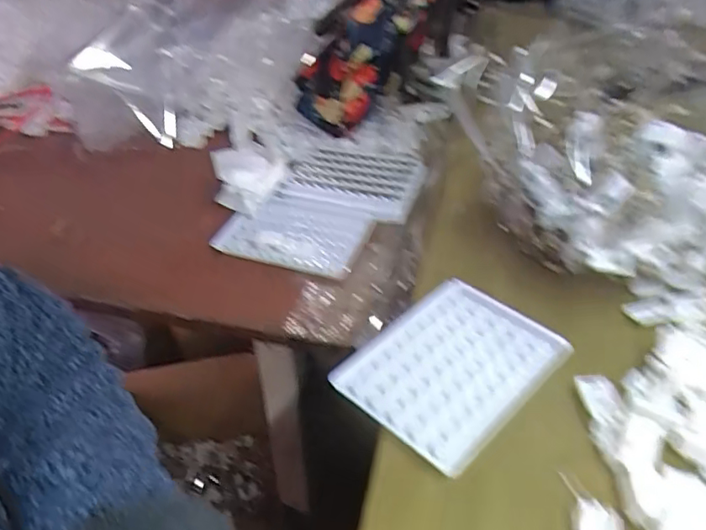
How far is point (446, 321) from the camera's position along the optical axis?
398 millimetres

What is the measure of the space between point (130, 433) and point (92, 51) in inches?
26.55

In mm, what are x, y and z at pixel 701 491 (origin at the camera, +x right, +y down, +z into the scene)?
(178, 116, 297)

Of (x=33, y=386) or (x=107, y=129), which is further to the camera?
(x=107, y=129)

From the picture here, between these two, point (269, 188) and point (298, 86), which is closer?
point (269, 188)

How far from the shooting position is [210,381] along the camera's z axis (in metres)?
1.04

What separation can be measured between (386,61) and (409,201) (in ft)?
0.67

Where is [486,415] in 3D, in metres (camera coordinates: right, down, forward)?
(0.078, 0.088, 0.341)

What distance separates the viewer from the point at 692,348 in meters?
0.35

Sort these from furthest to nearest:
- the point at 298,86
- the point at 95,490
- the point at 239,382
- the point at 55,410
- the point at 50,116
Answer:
1. the point at 239,382
2. the point at 50,116
3. the point at 298,86
4. the point at 55,410
5. the point at 95,490

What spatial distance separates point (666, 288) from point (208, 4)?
2.709ft

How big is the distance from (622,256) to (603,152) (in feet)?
0.27

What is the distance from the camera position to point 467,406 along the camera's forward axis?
0.35 metres

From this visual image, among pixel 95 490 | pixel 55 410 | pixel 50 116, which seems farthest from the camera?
pixel 50 116

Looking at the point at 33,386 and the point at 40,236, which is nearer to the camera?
the point at 33,386

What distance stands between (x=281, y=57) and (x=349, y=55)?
0.489 feet

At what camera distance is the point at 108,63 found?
30.76 inches

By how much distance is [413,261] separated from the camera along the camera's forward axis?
0.51 metres

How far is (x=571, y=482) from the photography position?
30.5cm

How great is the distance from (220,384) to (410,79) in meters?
0.63

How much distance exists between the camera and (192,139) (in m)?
0.69

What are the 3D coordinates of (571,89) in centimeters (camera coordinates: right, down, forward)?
(24.3, -19.5, 64.8)

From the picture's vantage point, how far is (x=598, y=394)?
344 millimetres
